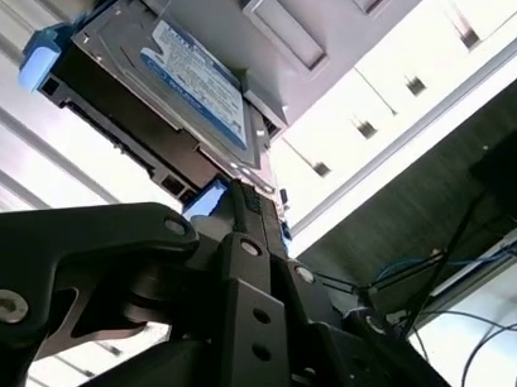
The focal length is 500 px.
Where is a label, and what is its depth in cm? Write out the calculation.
Position in the image: (183, 63)
Endpoints: (152, 35), (243, 119)
Apparent size = sqrt((243 - 152)^2 + (119 - 35)^2) = 124 px
Actual size ≈ 5.7 cm
Distance = focal length * actual size / apparent size = 500 * 5.7 / 124 = 23.0 cm
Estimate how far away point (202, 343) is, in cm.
9.0
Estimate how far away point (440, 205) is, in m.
1.29
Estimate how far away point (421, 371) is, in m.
0.10
